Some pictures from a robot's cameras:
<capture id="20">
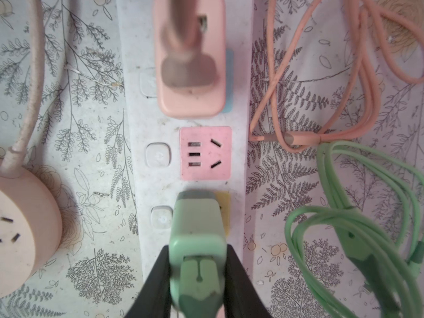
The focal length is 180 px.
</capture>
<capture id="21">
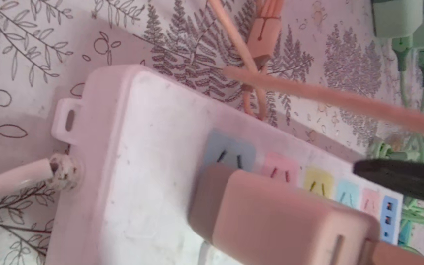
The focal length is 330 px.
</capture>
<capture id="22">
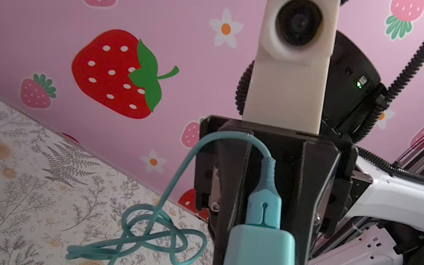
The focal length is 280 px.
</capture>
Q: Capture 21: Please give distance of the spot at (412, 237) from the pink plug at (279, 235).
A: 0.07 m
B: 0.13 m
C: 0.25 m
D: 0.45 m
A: D
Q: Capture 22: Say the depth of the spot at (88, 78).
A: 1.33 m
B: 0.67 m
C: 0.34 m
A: B
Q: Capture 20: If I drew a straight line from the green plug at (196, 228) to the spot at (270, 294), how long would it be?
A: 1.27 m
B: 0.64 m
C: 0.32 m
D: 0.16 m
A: D
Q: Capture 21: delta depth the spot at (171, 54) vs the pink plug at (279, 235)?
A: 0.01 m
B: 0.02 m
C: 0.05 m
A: C
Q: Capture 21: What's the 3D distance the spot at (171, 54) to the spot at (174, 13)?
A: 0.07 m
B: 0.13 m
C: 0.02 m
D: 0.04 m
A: C
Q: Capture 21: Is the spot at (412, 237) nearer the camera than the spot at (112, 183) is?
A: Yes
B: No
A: B
